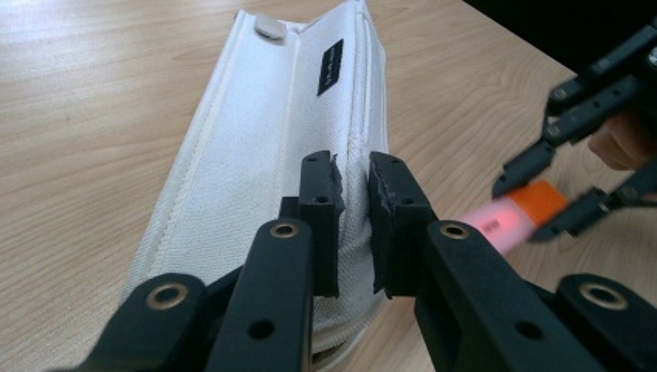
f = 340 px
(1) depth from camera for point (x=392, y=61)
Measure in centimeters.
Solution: Roughly 33.5 centimeters.
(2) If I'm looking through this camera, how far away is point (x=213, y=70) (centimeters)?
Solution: Roughly 24.6 centimeters.
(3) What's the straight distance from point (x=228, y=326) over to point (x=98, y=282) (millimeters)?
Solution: Roughly 122 millimeters.
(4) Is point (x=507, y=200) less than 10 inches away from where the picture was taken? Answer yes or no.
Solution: Yes.
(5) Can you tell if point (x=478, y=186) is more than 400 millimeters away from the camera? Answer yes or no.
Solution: No.
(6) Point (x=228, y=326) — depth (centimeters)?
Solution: Roughly 5.1 centimeters.
